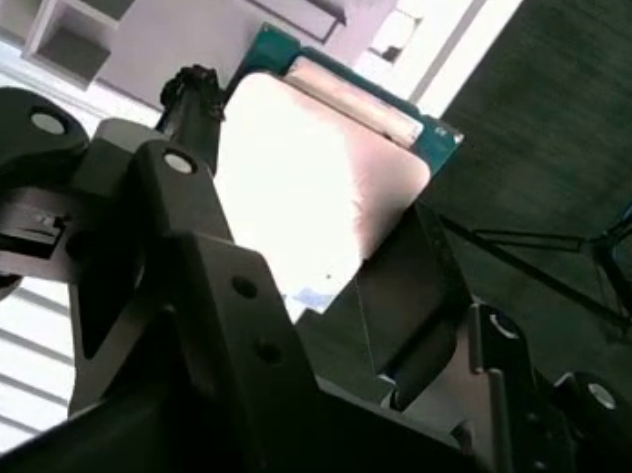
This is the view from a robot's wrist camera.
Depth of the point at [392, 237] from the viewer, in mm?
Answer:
Maybe 155 millimetres.
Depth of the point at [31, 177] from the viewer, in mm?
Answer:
Maybe 97 millimetres.
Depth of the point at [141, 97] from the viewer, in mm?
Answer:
Maybe 363 millimetres.
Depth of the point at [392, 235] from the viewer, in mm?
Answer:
Maybe 155 millimetres.
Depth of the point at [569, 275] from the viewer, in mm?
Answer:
Maybe 1418 millimetres.
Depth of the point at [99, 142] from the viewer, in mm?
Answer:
Maybe 113 millimetres.
